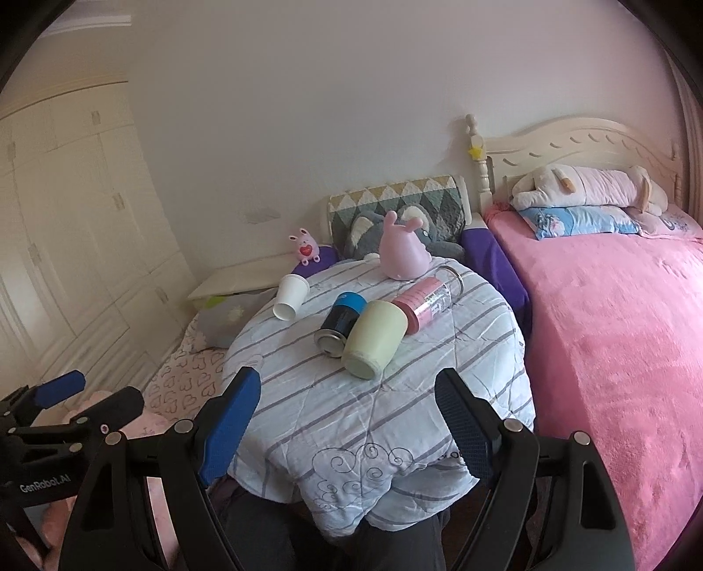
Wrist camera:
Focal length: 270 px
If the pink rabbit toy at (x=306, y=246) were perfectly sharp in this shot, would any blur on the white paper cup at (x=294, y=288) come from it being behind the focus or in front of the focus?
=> in front of the focus
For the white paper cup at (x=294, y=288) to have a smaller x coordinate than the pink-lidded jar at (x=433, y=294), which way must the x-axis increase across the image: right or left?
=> right
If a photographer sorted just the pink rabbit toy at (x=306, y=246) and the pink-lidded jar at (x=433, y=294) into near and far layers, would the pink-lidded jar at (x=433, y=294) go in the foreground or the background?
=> the foreground
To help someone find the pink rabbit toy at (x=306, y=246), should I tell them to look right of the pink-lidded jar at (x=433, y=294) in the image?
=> no
